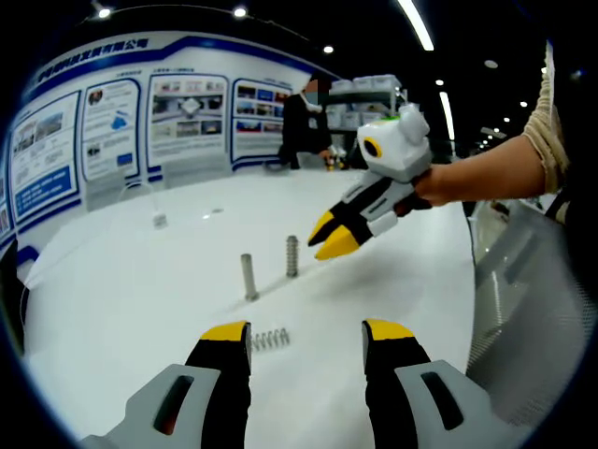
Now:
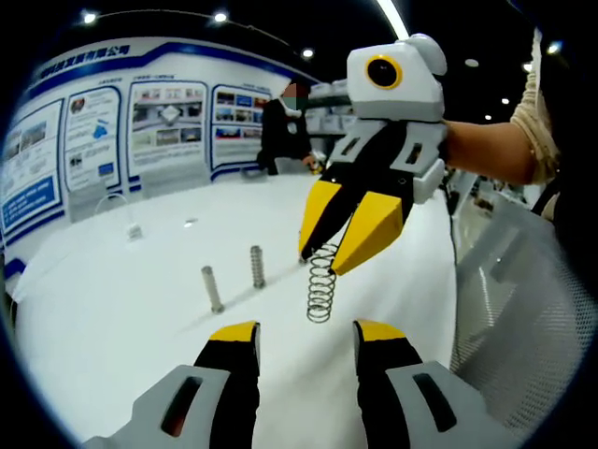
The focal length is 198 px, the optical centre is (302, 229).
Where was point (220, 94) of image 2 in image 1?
[240, 88]
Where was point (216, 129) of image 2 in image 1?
[237, 122]
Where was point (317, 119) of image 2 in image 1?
[337, 115]
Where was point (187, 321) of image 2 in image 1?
[219, 308]
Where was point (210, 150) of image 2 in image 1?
[231, 142]
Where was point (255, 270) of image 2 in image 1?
[290, 260]
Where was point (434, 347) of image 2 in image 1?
[453, 339]
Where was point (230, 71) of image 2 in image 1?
[250, 65]
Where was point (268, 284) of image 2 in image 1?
[301, 274]
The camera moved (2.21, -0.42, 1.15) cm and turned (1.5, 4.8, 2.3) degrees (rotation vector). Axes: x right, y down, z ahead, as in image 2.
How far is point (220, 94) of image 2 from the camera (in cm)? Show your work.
Match in image 1: (240, 88)
Lens distortion: too large to triangulate
Depth ≈ 184.6 cm
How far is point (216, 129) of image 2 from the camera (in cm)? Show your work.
Match in image 1: (237, 122)
Lens distortion: too large to triangulate
Depth ≈ 199.3 cm
